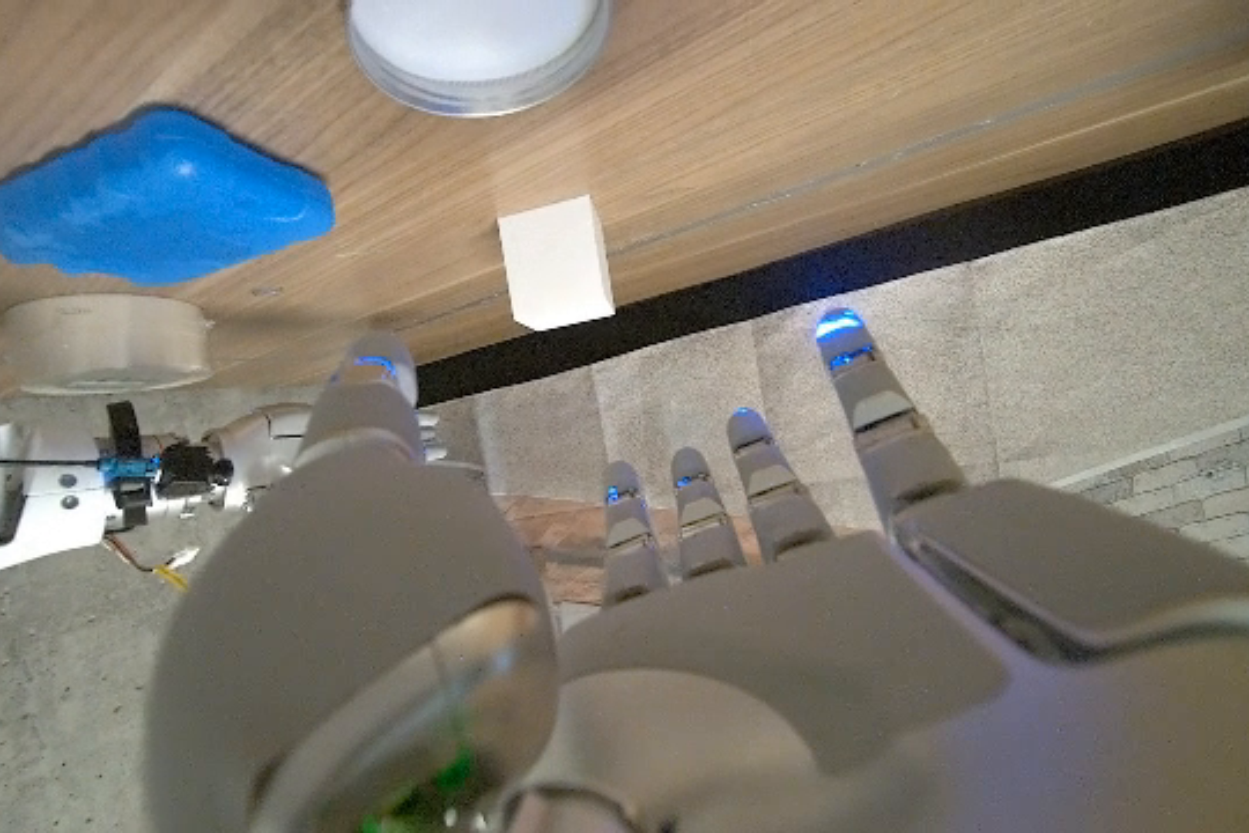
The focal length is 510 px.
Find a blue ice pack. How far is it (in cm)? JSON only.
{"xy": [163, 204], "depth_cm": 21.1}
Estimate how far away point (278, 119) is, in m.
0.21
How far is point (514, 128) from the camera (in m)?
0.25
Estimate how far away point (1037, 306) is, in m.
0.49
